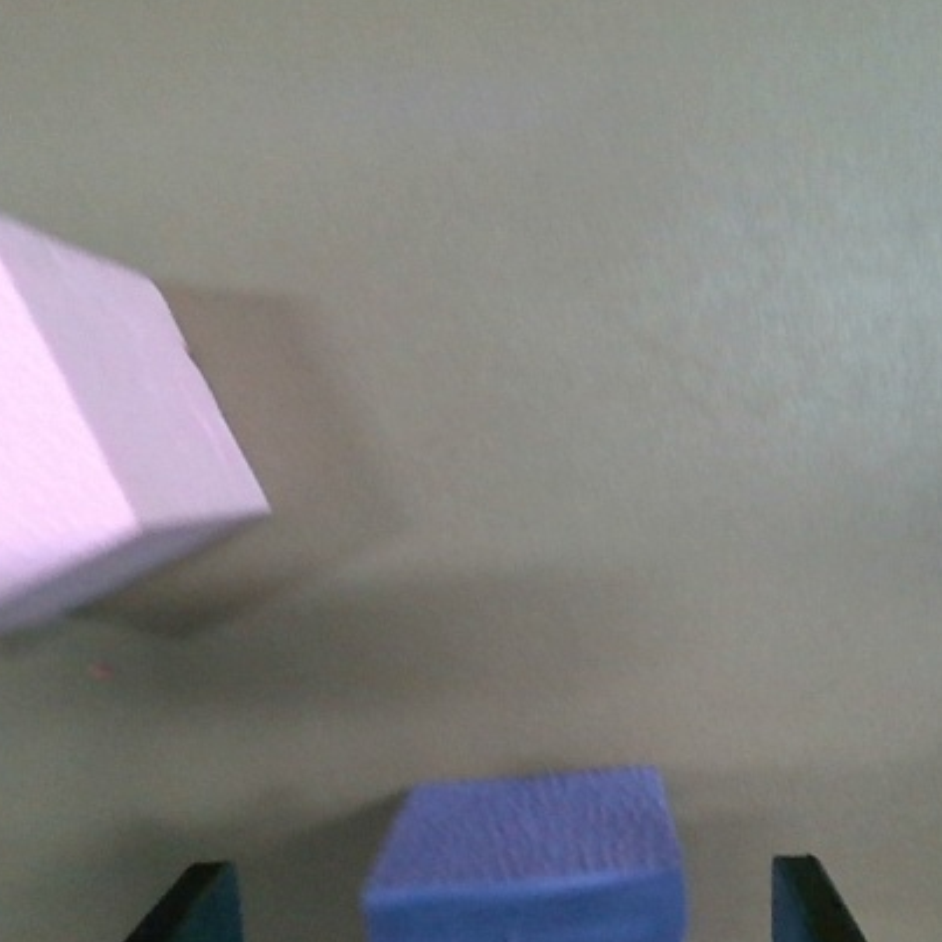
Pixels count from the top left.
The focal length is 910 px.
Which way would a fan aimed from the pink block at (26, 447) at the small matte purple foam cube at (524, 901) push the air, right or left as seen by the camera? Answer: right
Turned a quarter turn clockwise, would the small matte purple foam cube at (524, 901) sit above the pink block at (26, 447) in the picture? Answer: no
